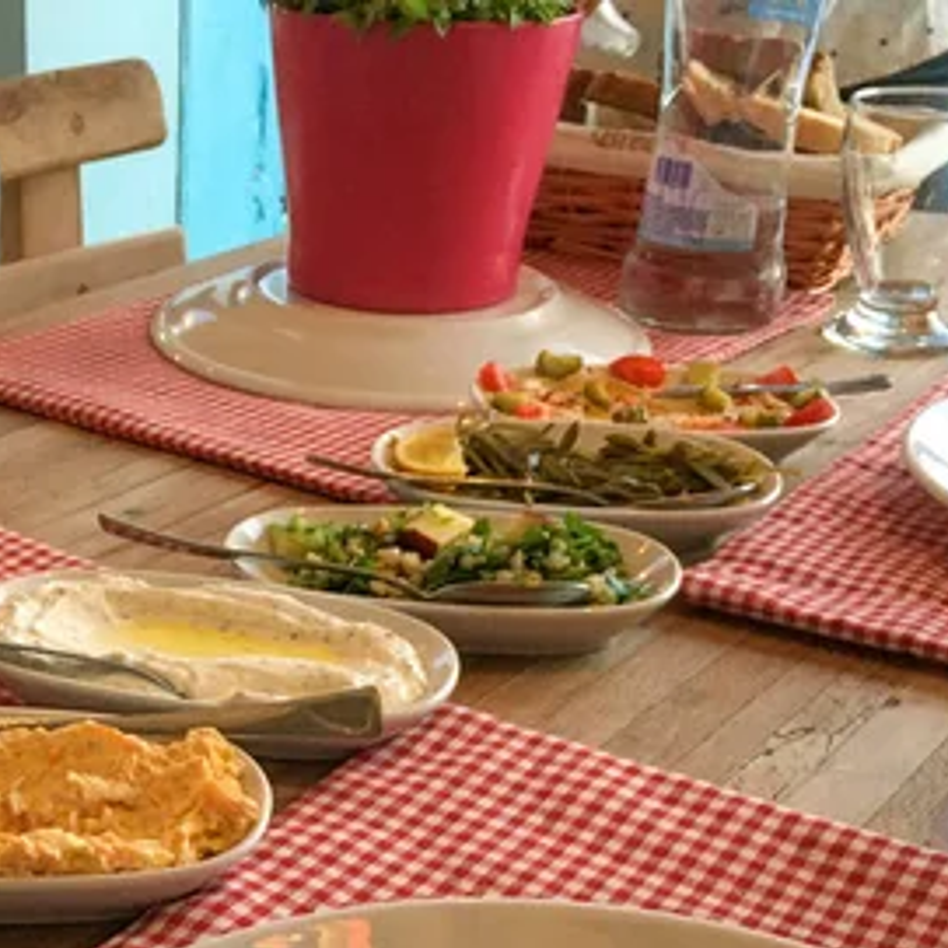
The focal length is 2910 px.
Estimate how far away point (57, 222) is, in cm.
163.6
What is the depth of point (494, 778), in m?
0.92
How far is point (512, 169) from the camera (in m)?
1.23
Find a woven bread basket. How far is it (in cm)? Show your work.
Location: (620, 183)
Opposite edges: (540, 187), (893, 229)
Size in pixels = sqrt((893 - 540)**2 + (229 - 187)**2) = 355 px
True size ~ 17.5 cm
Distance from the camera = focal length * true size / size in pixels = 2910 * 17.5 / 355 = 143.5 cm
